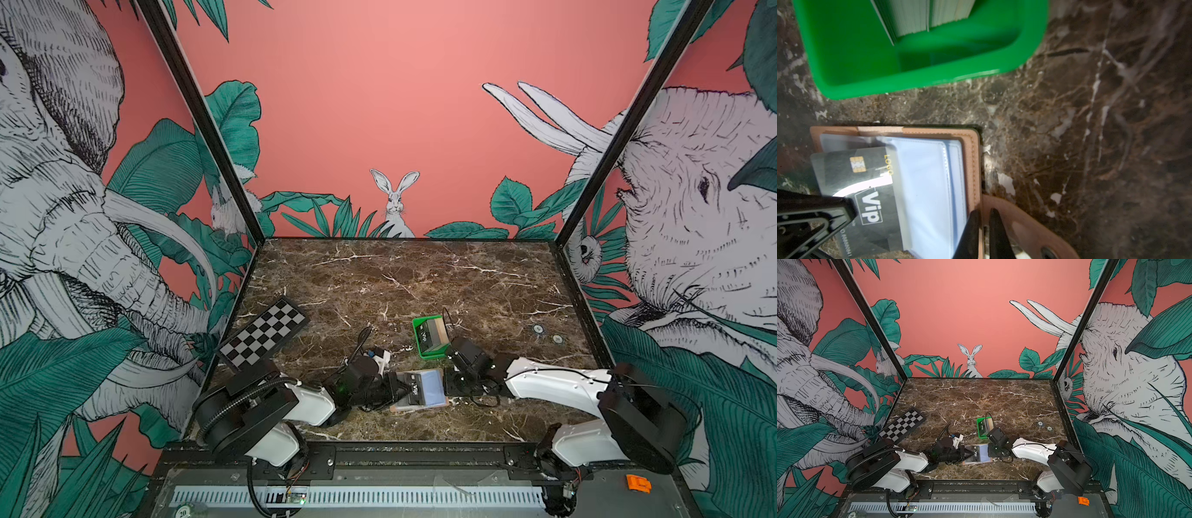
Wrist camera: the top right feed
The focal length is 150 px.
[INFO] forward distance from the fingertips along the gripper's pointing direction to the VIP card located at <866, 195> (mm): 16
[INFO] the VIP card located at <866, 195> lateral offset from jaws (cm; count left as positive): 8
